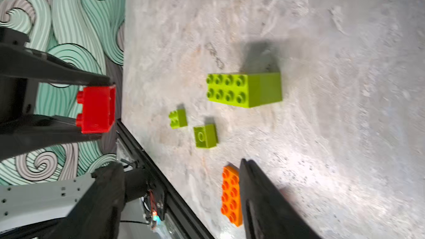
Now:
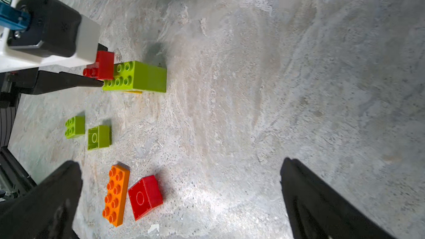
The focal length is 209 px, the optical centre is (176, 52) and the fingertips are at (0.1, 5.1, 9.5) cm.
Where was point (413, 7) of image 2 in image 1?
out of view
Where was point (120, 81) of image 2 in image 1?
[230, 98]
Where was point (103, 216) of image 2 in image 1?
[222, 212]
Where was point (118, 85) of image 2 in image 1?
[229, 101]
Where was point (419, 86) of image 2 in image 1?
out of view
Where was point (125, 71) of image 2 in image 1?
[235, 86]
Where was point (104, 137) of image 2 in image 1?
[210, 138]
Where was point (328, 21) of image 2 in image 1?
out of view
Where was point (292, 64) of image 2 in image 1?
out of view
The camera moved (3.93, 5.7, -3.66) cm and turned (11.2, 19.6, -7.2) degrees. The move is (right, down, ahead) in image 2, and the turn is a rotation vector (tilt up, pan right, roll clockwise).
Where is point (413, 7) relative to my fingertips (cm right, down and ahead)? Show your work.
Match in image 1: out of view, so can't triangulate
Depth ≈ 14.9 cm
Right of the camera ≈ 17.0 cm
Down from the camera ≈ -3.0 cm
Offset = (right, down, depth) - fingertips = (17.0, -3.0, 14.9) - (0.1, 5.1, 9.5) = (16.9, -8.1, 5.4) cm
Between the fingers? no
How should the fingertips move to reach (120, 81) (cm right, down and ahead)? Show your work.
Match in image 1: (230, 98)
Lens distortion: small
Corrected for the turn = (230, 98) rotated by (-11.2, -19.6, 7.2) degrees = (149, 144)
Disparity in y = 144 - 81 = 63 px
Pixels from centre = 144 - 52 = 92 px
Depth = (focal length * move down - pixels from centre * move ahead) / disparity = (209 * 5.7 - 92 * (-3.66)) / 63 = (1191.3 - (-336.72)) / 63 = 1528.02 / 63 = 24.3 cm
Right of the camera ≈ -6.6 cm
Down from the camera ≈ 3.2 cm
Offset = (right, down, depth) - fingertips = (-6.6, 3.2, 24.3) - (0.1, 5.1, 9.5) = (-6.7, -1.9, 14.8) cm
Between the fingers? no
